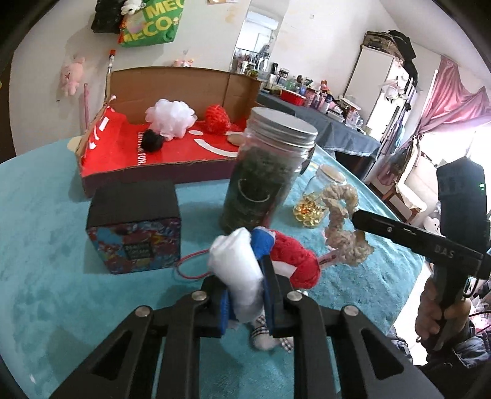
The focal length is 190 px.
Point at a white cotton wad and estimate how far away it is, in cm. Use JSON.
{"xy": [232, 261], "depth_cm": 8.4}
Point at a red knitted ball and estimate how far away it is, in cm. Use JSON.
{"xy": [217, 121], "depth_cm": 36.3}
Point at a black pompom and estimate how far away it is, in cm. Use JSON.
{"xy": [152, 141], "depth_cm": 26.0}
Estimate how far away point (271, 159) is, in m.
0.14
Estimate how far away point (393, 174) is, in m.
1.80
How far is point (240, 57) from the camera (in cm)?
101.9
